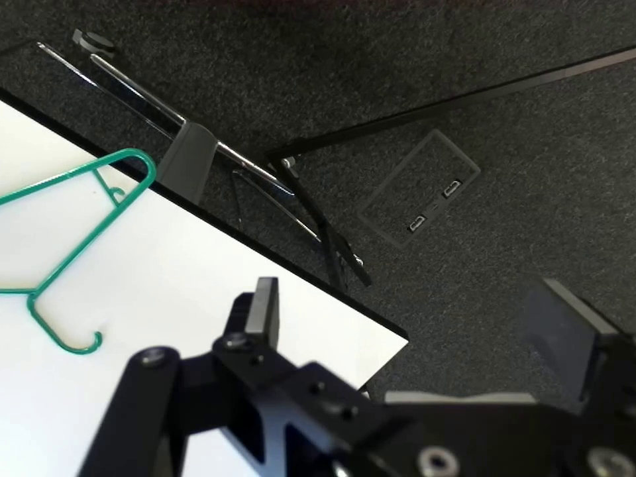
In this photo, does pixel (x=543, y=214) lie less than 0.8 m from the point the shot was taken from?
no
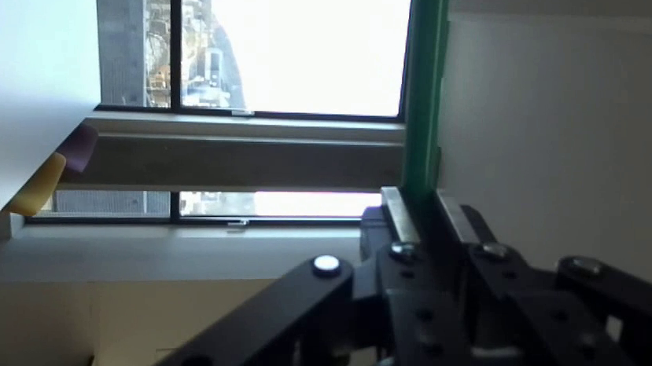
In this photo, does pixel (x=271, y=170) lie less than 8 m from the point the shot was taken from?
yes
